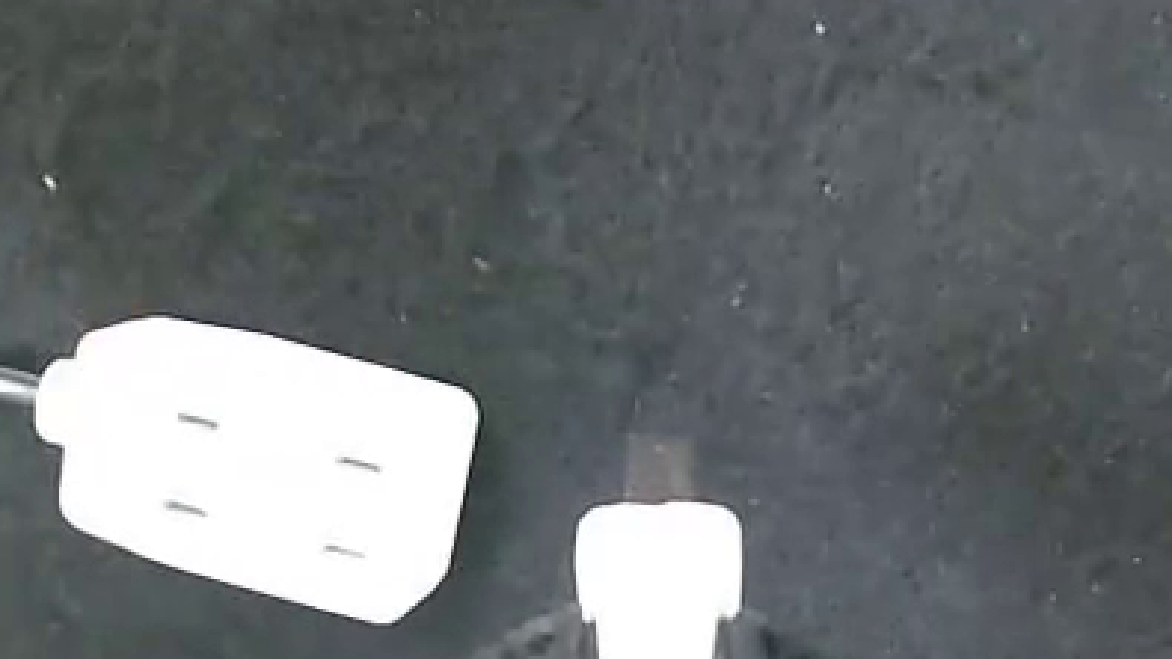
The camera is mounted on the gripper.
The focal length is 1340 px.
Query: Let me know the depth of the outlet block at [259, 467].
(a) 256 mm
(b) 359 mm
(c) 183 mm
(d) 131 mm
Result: (c)
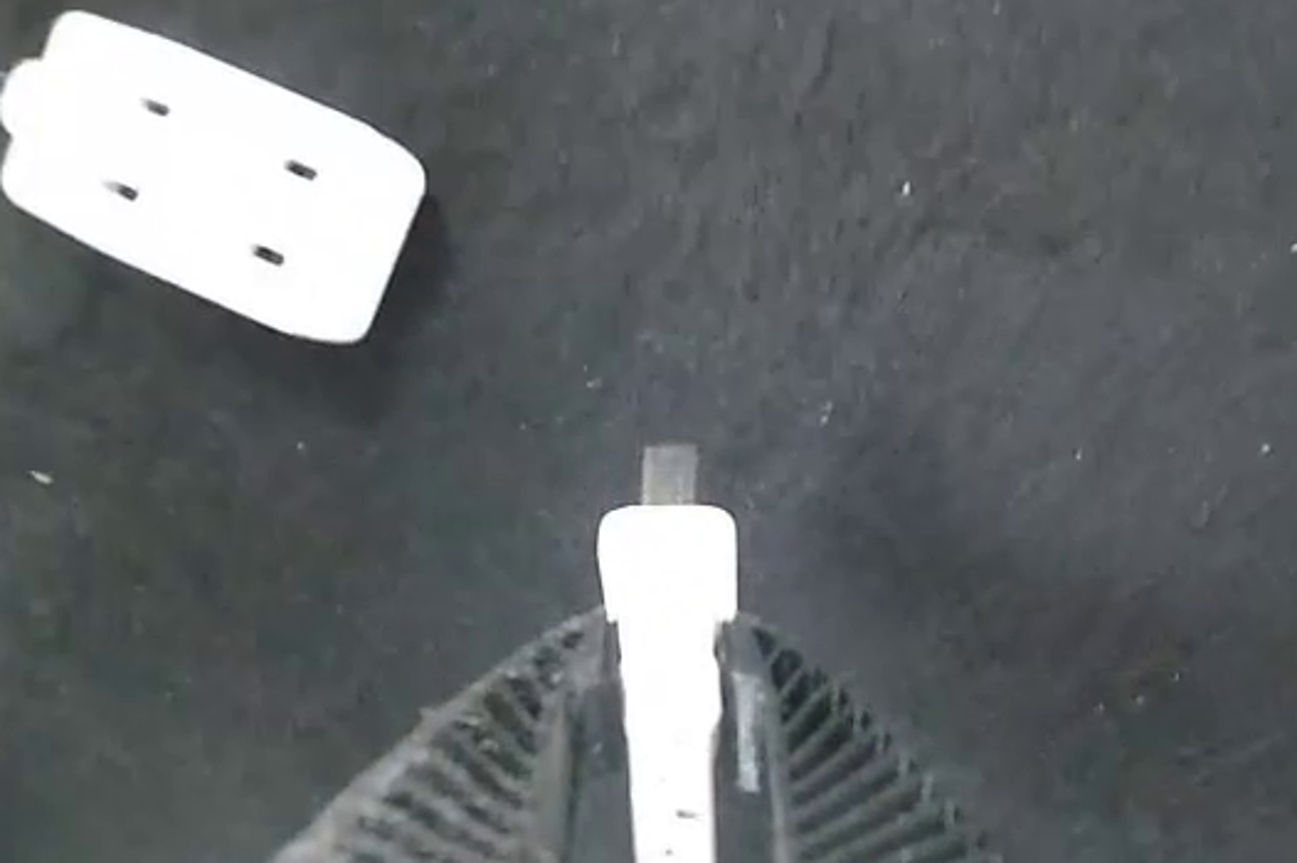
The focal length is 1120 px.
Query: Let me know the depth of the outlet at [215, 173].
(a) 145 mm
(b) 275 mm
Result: (a)
